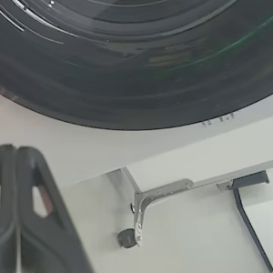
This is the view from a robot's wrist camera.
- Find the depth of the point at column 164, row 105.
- 50.2 cm.
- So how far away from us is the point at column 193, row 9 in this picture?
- 48.2 cm.
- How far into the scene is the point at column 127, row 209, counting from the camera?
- 143.4 cm.
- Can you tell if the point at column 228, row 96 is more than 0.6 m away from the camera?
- No.
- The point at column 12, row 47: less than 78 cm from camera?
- Yes.
